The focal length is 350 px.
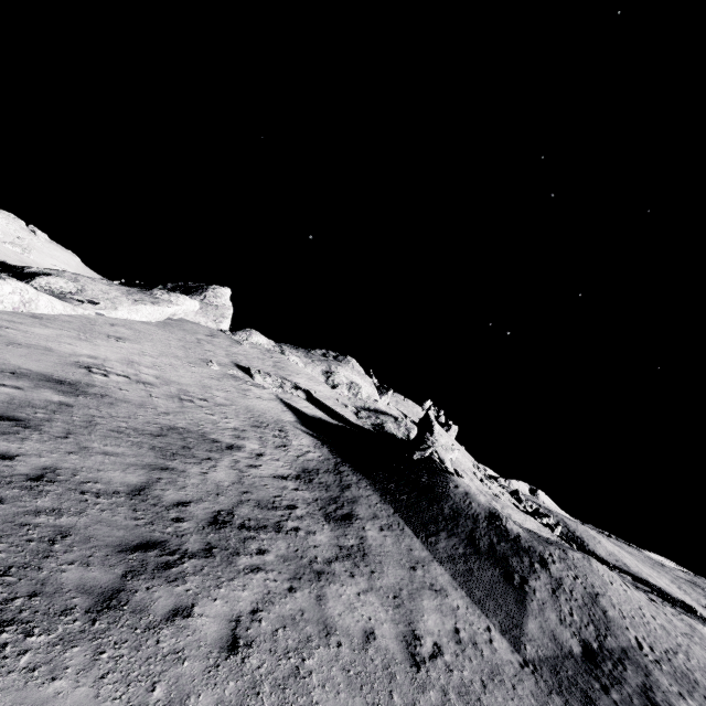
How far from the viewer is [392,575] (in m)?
10.9

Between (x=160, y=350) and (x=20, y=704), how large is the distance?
21.8 metres

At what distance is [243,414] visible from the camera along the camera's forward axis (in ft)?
68.1

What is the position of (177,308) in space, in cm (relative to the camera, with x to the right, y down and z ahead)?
(-1591, -404, 3192)

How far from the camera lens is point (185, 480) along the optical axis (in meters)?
11.1

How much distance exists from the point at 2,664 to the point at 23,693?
18.8 inches

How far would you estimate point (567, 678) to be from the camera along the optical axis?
30.9 feet

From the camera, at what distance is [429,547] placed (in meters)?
13.9

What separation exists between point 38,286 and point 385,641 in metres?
28.4

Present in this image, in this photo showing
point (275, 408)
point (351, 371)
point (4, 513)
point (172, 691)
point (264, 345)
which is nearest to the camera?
point (172, 691)

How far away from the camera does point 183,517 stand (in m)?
9.10

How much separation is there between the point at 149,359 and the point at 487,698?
2105cm

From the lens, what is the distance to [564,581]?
46.1 ft

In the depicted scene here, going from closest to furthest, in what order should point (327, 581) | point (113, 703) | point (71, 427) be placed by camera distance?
1. point (113, 703)
2. point (327, 581)
3. point (71, 427)

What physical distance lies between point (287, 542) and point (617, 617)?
43.1ft

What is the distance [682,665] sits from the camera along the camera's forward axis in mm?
12180

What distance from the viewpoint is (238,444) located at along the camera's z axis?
16.5m

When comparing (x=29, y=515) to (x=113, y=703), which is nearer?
(x=113, y=703)

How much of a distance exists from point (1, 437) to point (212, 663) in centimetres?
772

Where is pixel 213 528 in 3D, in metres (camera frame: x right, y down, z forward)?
(-3.63, 4.58, 9.19)

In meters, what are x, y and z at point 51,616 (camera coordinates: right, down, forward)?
(-4.22, 3.68, 4.94)

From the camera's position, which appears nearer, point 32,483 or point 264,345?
point 32,483

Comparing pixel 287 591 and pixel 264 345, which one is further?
pixel 264 345
